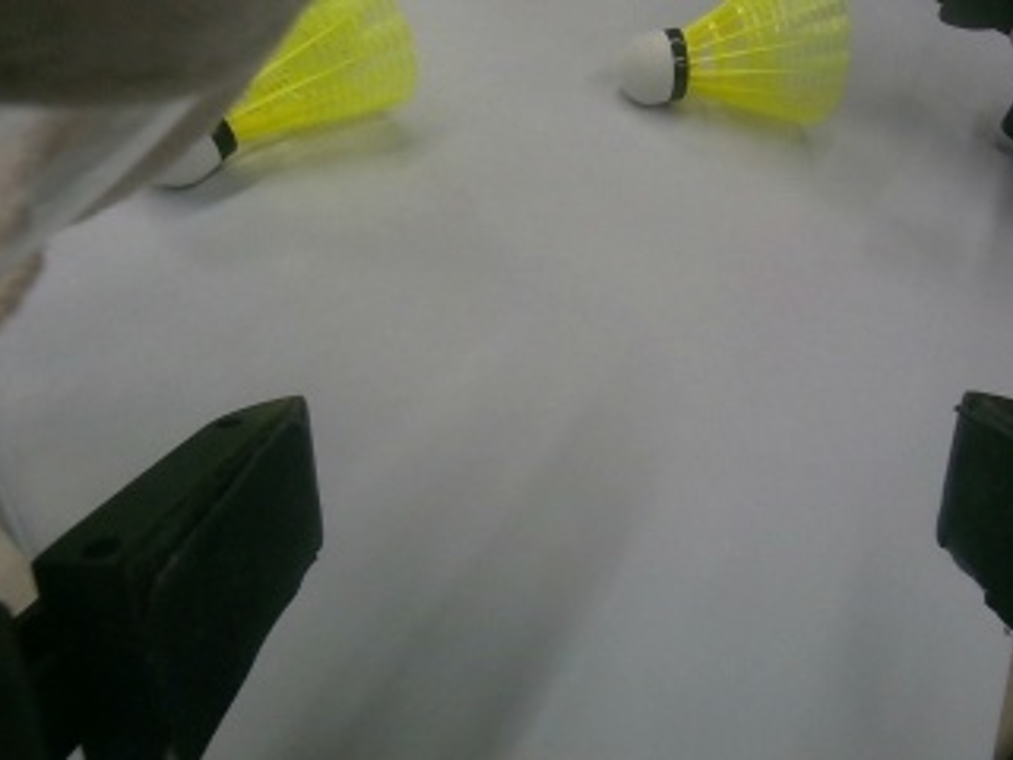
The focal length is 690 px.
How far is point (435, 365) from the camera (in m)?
0.176
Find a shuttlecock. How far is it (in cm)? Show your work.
Pixel: (758, 58)
Endpoints: (622, 61), (846, 61)
Apparent span = 846 - 622 = 224 px
Actual span ~ 8.4 cm
Distance = focal length * actual span / apparent span = 690 * 8.4 / 224 = 25.9 cm
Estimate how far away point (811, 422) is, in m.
0.194
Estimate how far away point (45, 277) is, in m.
0.166
